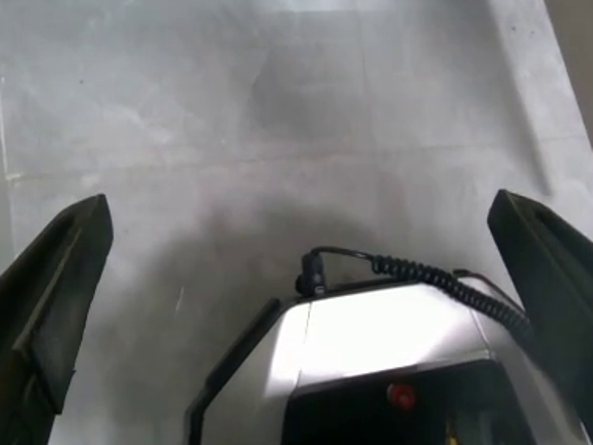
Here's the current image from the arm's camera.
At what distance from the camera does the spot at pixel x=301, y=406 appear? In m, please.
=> About 0.542 m.
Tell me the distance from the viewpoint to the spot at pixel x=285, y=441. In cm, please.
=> About 53.9 cm.
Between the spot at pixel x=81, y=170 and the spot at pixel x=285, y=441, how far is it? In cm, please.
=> About 47.7 cm.
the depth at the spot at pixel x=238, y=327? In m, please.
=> About 0.777 m.
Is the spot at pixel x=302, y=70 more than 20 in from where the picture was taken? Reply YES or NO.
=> YES.
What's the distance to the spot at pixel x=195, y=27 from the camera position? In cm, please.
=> About 77.2 cm.
